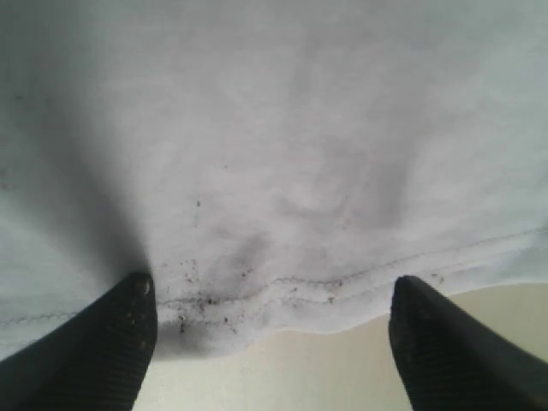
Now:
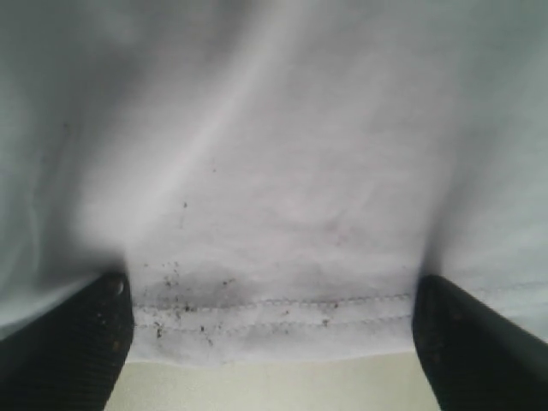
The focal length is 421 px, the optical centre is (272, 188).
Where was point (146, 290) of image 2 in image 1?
[169, 288]
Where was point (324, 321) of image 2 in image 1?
[330, 298]
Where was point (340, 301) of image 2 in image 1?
[343, 279]
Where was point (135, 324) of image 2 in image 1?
[159, 322]
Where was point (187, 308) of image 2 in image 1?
[209, 301]
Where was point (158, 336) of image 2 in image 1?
[182, 331]
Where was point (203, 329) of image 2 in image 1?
[227, 320]
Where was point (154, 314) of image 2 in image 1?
[179, 308]
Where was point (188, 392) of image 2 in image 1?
[199, 375]
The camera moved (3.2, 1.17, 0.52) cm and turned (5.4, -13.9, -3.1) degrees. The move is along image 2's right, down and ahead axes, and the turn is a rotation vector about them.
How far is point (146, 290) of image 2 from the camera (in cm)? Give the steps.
Same point in image 1: (169, 288)
Lens distortion: small
With the camera's turn undone = (169, 288) rotated by (-5.4, 13.9, 3.1) degrees = (266, 324)
Disparity in x = 266 - 146 = 120 px
Pixels from centre = 266 - 272 = -6 px
Depth = (focal length * move right - pixels from centre * move ahead) / disparity = (421 * 3.2 - (-6) * 0.52) / 120 = (1347.2 - (-3.12)) / 120 = 1350.32 / 120 = 11.3 cm
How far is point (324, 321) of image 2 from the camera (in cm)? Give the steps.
Same point in image 1: (330, 298)
Lens distortion: small
With the camera's turn undone = (330, 298) rotated by (-5.4, 13.9, 3.1) degrees = (436, 357)
Disparity in x = 436 - 324 = 112 px
Pixels from centre = 436 - 272 = 164 px
Depth = (focal length * move right - pixels from centre * move ahead) / disparity = (421 * 3.2 - 164 * 0.52) / 112 = (1347.2 - 85.28) / 112 = 1261.92 / 112 = 11.3 cm
